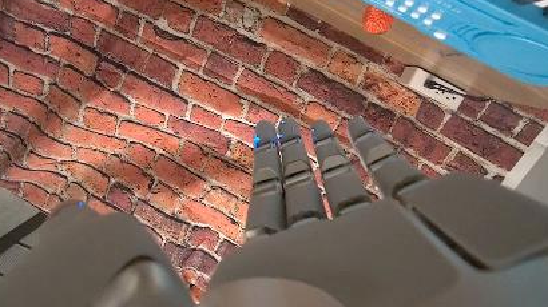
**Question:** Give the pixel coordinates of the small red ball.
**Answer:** (374, 19)

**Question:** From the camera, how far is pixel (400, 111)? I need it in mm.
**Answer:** 811

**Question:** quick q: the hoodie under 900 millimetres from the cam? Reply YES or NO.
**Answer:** not in frame

